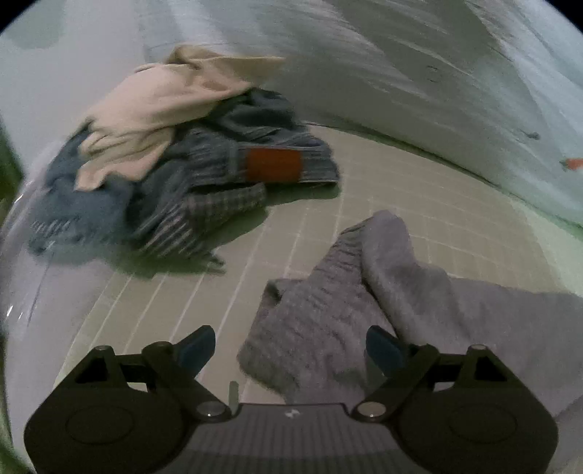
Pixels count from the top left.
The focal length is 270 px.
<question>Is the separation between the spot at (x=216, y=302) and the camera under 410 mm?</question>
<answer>yes</answer>
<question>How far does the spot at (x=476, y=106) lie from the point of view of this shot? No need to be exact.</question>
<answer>about 313 mm</answer>
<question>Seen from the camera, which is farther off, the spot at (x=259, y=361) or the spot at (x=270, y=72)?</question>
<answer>the spot at (x=270, y=72)</answer>
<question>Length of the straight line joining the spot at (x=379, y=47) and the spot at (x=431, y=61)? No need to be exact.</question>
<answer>about 86 mm</answer>
